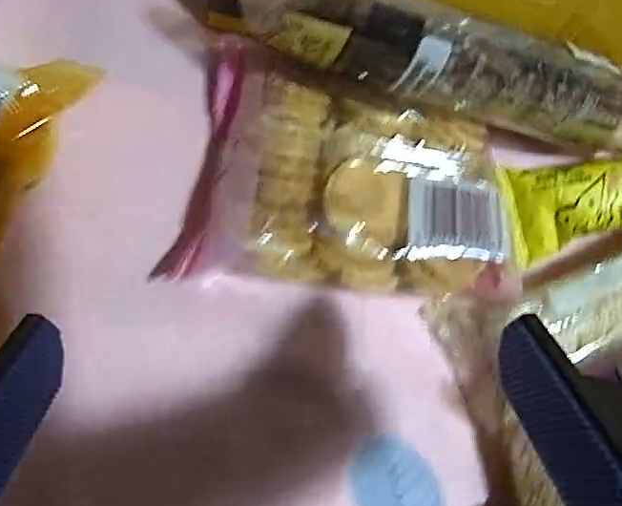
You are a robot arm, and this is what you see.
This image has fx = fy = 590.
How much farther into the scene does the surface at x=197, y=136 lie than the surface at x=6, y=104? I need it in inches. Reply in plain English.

Close to 1.7 inches.

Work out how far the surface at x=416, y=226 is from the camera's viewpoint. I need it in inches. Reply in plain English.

I'd say 6.4 inches.

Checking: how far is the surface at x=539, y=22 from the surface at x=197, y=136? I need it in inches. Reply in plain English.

About 4.7 inches apart.

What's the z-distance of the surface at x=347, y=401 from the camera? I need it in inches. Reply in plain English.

That's 6.8 inches.

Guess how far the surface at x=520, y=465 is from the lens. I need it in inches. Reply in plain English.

It's roughly 6.6 inches from the lens.

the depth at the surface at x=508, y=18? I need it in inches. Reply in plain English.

6.8 inches.

